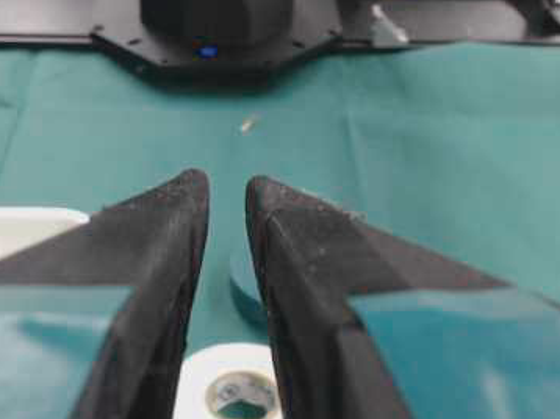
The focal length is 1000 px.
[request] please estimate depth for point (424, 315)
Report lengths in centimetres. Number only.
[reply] 9.2
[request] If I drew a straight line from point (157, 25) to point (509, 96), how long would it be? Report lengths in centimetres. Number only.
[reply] 27.6
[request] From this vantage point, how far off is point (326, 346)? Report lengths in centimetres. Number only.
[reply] 9.9
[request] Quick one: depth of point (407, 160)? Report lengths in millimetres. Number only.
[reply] 697
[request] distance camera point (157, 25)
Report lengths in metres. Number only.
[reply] 0.774
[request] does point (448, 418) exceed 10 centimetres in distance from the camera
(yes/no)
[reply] No
